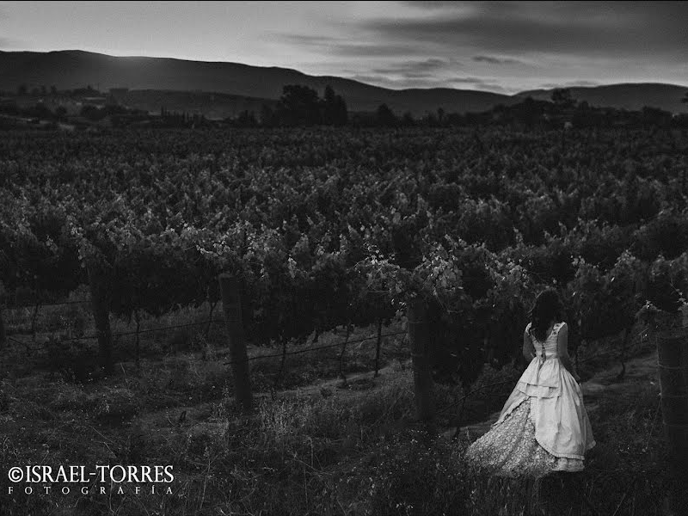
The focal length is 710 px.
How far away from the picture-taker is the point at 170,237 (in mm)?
10756

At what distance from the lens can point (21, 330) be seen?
37.9 feet

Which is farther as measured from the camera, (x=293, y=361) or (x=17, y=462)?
(x=293, y=361)

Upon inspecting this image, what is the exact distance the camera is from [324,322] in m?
9.51

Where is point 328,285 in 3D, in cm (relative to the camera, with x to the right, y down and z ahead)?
(-21, 35, 936)

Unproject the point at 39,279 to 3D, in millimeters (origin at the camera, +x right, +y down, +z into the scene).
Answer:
(-4985, 345, 11701)

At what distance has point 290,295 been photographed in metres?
9.22

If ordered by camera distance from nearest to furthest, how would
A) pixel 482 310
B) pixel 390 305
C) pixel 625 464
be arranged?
pixel 625 464 → pixel 482 310 → pixel 390 305

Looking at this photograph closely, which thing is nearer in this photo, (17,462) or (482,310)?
(17,462)

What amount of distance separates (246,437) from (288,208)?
1022 cm

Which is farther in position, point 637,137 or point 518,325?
point 637,137

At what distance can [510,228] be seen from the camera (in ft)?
45.8

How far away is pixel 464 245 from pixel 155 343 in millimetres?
4872

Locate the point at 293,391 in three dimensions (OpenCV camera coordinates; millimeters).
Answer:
(-608, 1615, 8631)

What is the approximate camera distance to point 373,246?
402 inches

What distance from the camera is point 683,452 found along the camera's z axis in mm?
4594

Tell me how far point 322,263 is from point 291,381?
155 centimetres

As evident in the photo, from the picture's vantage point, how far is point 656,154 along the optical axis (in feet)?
127

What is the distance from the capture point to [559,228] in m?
15.6

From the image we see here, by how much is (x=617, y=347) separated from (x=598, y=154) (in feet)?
91.4

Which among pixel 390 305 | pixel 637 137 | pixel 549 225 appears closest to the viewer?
pixel 390 305

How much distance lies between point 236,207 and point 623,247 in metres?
8.42

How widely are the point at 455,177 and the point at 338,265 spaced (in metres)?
17.0
